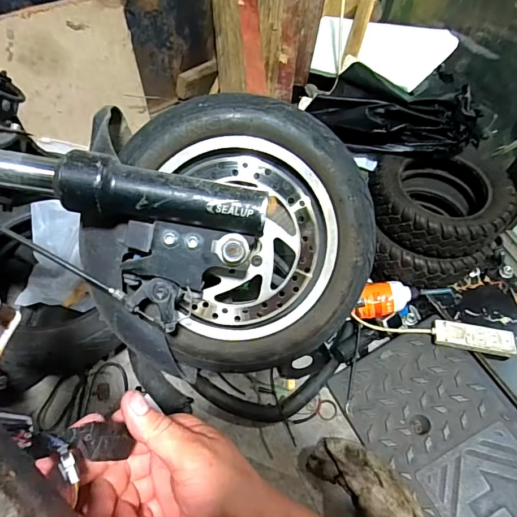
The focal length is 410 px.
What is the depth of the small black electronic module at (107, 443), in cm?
28.7
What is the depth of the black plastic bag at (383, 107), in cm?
80.0
